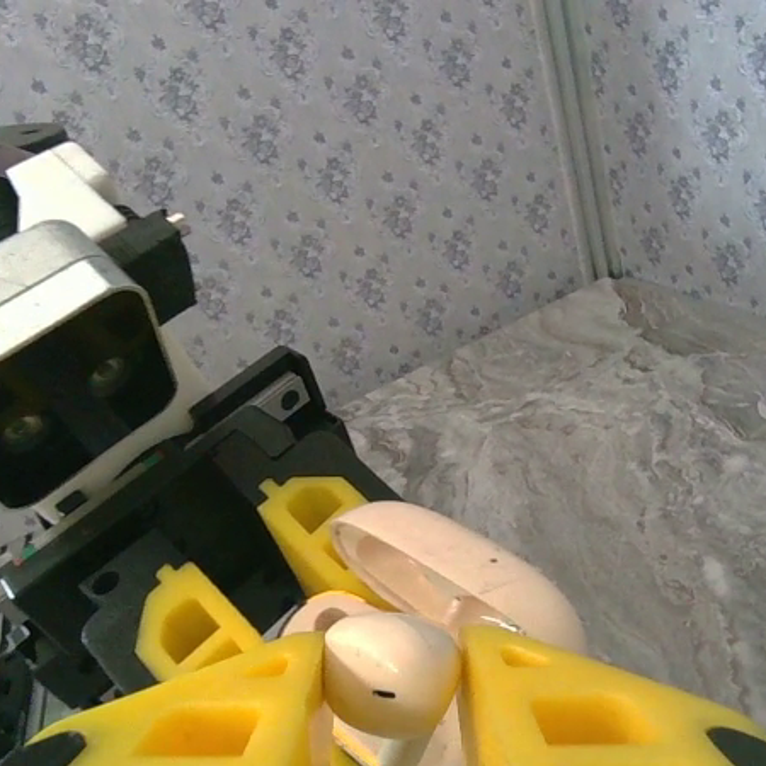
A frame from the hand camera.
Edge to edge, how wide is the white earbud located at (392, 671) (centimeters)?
1.6 cm
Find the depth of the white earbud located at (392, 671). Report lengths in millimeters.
79 mm
